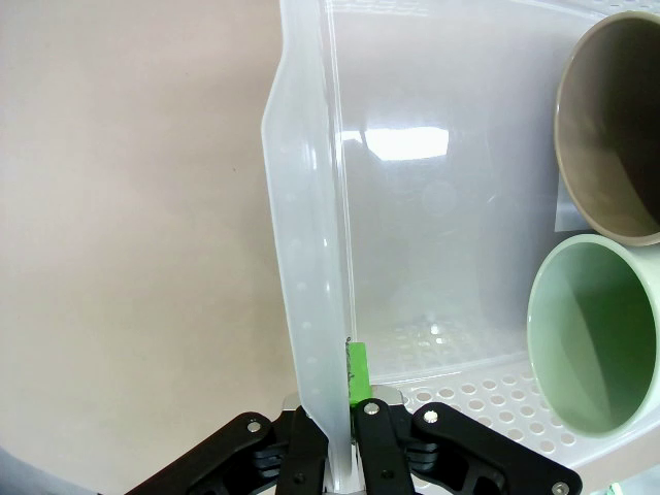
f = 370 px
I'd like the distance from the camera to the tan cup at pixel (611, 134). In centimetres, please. 15.2 centimetres
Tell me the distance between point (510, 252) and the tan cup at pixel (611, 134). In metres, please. 0.091 metres
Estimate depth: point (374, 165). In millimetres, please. 160 millimetres
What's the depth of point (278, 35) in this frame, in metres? 0.150 metres
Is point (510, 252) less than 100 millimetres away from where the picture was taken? no
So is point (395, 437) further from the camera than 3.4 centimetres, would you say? yes
